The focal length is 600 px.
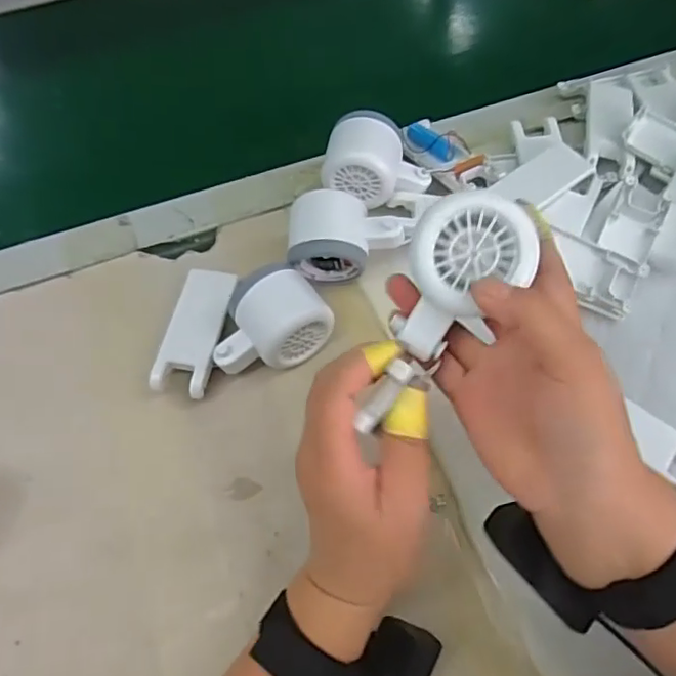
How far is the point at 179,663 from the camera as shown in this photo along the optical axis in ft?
1.188

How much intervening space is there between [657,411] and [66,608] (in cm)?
40.8

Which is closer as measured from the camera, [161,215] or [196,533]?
[196,533]

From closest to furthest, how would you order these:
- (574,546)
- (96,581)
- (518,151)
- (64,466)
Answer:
1. (574,546)
2. (96,581)
3. (64,466)
4. (518,151)

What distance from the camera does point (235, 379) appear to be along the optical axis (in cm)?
43.6

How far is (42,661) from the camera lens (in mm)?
364

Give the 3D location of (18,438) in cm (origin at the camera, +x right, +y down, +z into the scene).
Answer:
(-22.6, 7.2, 42.8)

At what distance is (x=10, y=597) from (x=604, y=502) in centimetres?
35.8

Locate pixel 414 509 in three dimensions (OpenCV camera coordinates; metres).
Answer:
(0.036, 0.081, 0.287)

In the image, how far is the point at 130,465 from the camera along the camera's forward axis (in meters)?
0.415

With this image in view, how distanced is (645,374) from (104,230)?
1.411 ft

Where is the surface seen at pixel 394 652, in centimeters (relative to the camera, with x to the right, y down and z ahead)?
(2.9, 16.1, 30.9)

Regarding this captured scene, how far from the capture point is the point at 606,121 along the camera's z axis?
0.479 metres

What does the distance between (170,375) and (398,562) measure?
0.228 metres

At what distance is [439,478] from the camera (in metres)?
0.403

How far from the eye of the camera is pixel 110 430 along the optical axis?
0.426 meters

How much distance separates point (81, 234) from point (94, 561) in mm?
258

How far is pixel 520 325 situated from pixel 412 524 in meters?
0.108

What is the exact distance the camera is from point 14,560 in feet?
1.292

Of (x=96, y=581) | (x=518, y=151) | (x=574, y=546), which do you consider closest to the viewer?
(x=574, y=546)

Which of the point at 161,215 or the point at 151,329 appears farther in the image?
the point at 161,215

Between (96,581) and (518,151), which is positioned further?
(518,151)

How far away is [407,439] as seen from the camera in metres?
0.287
